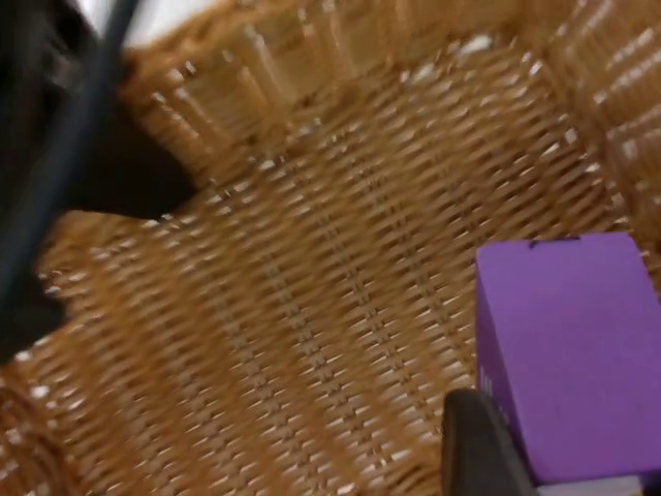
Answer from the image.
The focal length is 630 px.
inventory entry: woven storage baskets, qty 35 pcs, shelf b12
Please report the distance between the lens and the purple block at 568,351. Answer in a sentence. It's roughly 0.097 m from the lens.
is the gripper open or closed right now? it looks open
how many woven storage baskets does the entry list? 35 pcs
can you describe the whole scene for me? the camera is looking down into a brown woven wicker basket with a shiny finish. a purple box-shaped object sits at the lower right, and dark, blurry gripper parts show at the left and bottom edges. most of the basket's bottom is empty.
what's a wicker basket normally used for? holding or carrying things
